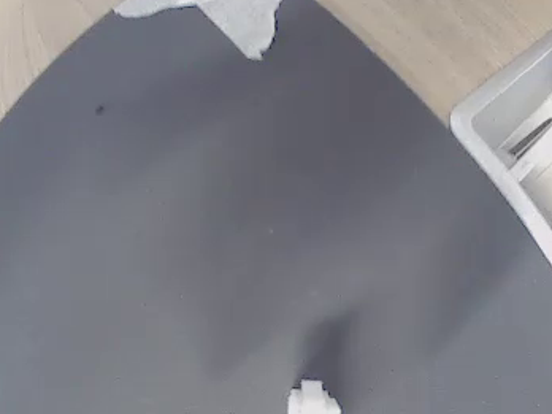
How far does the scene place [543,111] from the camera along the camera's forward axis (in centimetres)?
13.9

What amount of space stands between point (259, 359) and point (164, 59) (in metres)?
0.097

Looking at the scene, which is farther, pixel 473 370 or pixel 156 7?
pixel 156 7

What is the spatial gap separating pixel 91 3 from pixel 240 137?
0.324ft

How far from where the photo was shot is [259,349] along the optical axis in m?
0.115

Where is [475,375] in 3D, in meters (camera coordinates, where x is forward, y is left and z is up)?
(0.112, -0.057, -0.048)

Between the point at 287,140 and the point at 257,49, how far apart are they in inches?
1.30

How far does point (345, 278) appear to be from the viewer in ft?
0.389

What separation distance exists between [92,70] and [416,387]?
146 millimetres

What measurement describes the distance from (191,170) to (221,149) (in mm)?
10

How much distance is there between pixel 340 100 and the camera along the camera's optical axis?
0.421 feet

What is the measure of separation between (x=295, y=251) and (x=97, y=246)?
5.9 cm

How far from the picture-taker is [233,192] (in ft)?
0.406

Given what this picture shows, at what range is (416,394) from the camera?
0.366 ft

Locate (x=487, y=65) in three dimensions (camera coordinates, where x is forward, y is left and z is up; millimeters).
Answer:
(131, -70, 50)

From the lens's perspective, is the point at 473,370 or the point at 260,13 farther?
the point at 260,13

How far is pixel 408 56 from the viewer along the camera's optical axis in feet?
0.433

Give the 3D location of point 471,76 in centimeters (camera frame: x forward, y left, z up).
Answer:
(13.1, -6.3, 4.5)

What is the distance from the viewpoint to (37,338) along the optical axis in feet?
0.383

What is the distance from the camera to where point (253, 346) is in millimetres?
116
